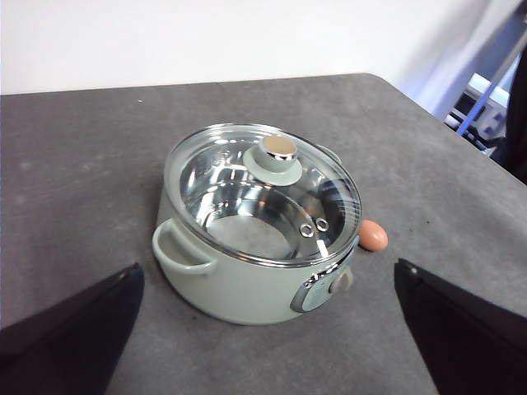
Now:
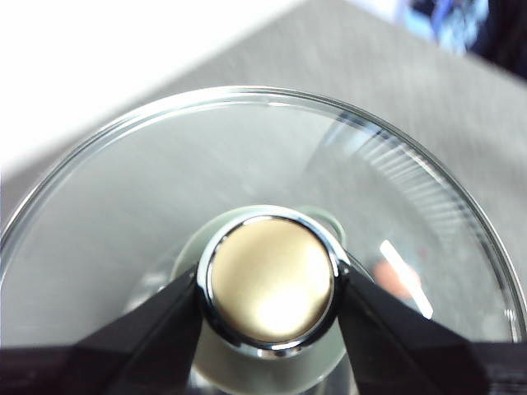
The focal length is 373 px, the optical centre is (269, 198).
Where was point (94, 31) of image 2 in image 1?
[209, 14]
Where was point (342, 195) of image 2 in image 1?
hidden
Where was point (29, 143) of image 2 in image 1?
[132, 70]
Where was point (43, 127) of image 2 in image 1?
[146, 64]
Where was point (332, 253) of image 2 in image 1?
moved
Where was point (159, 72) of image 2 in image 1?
[236, 67]
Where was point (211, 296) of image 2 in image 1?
moved
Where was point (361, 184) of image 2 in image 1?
[361, 181]
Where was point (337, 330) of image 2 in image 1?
moved
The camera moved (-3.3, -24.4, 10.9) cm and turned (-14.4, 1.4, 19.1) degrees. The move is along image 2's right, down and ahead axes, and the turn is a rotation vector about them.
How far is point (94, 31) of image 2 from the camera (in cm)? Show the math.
Match in image 1: (209, 14)
Lens distortion: small
Corrected for the turn = (209, 14) rotated by (14.4, -1.4, -19.1) degrees = (104, -82)
Shift in y = -82 - 31 = -113 px
Pixels from centre = -82 - 198 = -280 px
Depth = (focal length * move down - pixels from centre * move ahead) / shift = (373 * (-24.4) - (-280) * 10.9) / (-113) = (-9101.2 - (-3052)) / (-113) = -6049.2 / (-113) = 53.5 cm
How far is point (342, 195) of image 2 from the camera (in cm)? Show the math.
Match in image 1: hidden, so can't triangulate
Depth ≈ 57.7 cm
